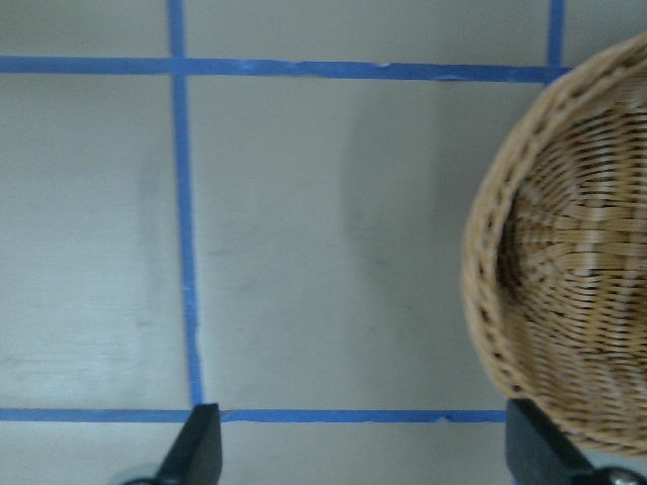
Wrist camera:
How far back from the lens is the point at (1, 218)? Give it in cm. 30.5
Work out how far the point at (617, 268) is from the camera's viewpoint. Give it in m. 0.310
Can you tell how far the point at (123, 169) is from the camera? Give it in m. 0.301
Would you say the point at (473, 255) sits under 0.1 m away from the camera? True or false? False
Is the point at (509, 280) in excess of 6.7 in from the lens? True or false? True
